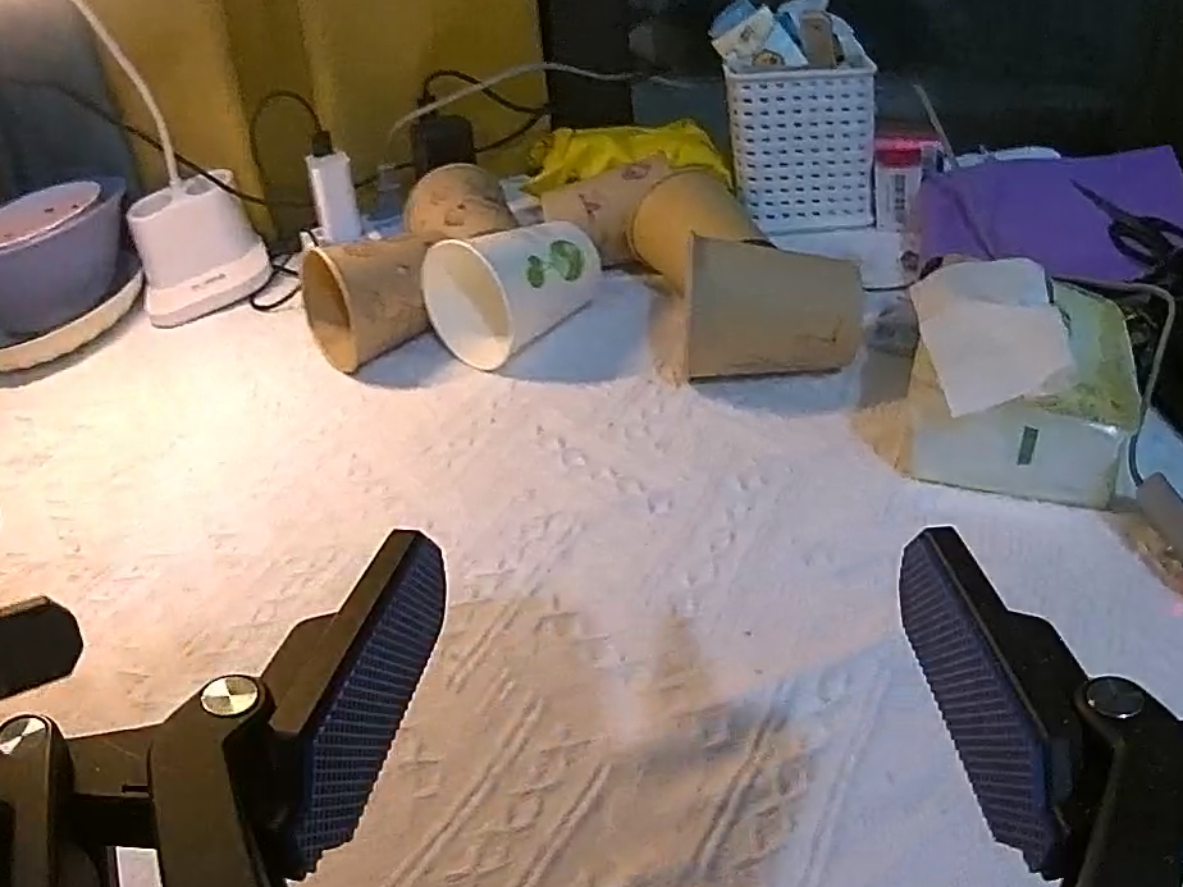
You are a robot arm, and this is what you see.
If you ran np.flipud on the photo, which side would the brown paper cup at column 361, row 291 appear on, right or left?
A. left
B. right
-> A.
Hooking the brown paper cup at column 361, row 291 and towing it leftward across the picture would take it which way, away from the centre or toward the centre?
A. away from the centre
B. toward the centre
-> A.
If the desk lamp at column 197, row 245 were pushed a little toward the left edge of the frame, would it get farther from the centre?
A. no
B. yes
-> B.
Sliding the white basket at column 802, row 128 straight sideways out of the frame, which way is the longer trip, right or left?
A. left
B. right
-> A.
Would shoving the desk lamp at column 197, row 245 leftward bring it closer to the middle of the picture?
A. no
B. yes
-> A.
